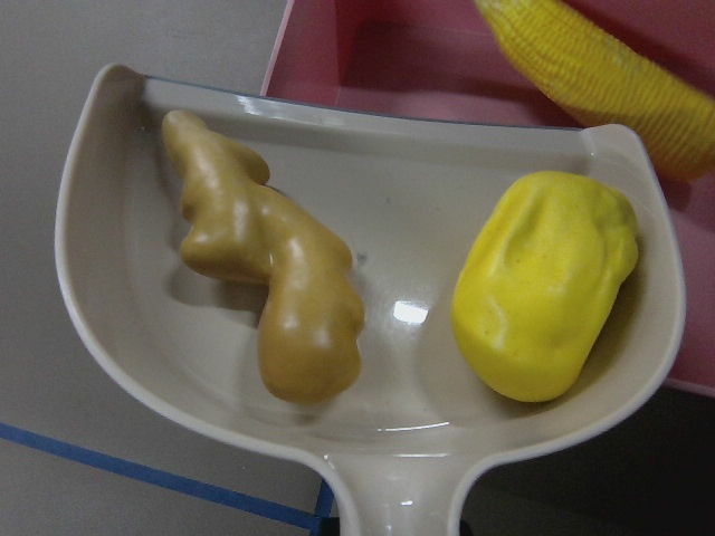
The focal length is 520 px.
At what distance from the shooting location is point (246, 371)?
196 mm

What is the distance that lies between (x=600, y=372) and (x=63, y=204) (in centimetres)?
20.3

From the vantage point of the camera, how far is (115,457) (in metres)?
0.356

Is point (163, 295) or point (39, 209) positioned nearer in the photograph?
point (163, 295)

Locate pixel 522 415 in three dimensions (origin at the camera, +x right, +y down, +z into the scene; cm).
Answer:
(6.0, 5.3, 19.1)

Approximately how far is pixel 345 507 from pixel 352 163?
0.480 ft

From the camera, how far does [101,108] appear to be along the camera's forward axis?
0.207 metres

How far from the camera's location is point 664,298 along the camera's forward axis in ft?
0.618

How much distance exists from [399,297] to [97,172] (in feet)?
0.424

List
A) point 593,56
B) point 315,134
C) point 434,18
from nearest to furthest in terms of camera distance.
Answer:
point 315,134, point 593,56, point 434,18

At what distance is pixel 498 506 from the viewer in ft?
1.057

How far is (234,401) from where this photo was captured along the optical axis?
0.623 ft

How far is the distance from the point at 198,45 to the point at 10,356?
0.902ft

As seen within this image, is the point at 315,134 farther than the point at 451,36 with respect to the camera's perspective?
No

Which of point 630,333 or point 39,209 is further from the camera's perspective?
point 39,209

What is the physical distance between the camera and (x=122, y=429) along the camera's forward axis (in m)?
0.360

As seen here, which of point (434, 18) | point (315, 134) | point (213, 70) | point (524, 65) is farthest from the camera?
point (213, 70)

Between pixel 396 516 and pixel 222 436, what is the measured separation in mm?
53

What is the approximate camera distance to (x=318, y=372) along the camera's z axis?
0.568ft

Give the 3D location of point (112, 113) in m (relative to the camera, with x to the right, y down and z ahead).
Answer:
(-0.100, -0.065, 0.212)

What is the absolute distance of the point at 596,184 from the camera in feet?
0.626

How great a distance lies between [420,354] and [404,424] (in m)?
0.029

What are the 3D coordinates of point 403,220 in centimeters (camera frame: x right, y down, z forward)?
(2.0, -2.2, 22.6)
